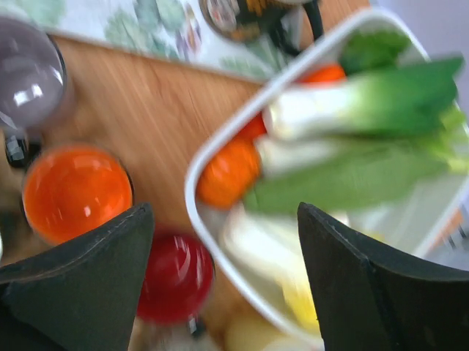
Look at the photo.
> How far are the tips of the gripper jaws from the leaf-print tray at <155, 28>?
Close to 285 millimeters.
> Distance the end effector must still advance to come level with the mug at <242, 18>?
It's 254 millimeters.
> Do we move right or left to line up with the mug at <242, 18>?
Right for the mug at <242, 18>.
